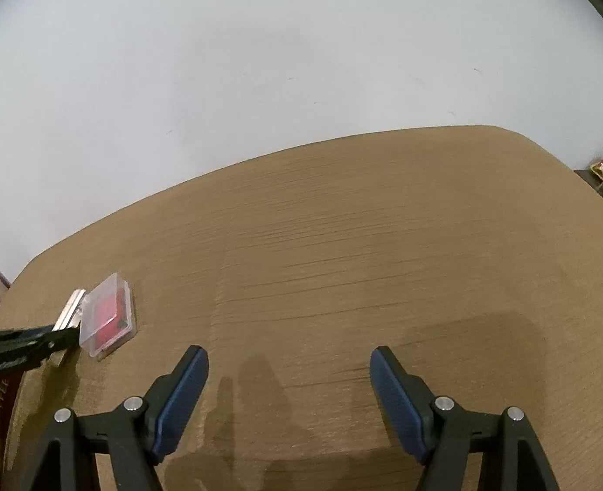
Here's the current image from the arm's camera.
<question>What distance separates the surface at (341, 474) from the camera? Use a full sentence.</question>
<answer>Measured from the camera, the surface at (341, 474) is 0.091 m away.</answer>
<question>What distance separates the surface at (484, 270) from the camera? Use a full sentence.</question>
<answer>Measured from the camera, the surface at (484, 270) is 0.156 m away.</answer>
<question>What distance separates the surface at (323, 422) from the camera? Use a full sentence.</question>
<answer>Measured from the camera, the surface at (323, 422) is 0.113 m away.</answer>
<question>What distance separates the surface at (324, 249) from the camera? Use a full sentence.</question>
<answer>Measured from the camera, the surface at (324, 249) is 0.205 m away.</answer>
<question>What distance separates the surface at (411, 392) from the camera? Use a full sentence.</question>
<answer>Measured from the camera, the surface at (411, 392) is 0.075 m away.</answer>
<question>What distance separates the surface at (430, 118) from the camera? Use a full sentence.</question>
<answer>Measured from the camera, the surface at (430, 118) is 0.363 m away.</answer>
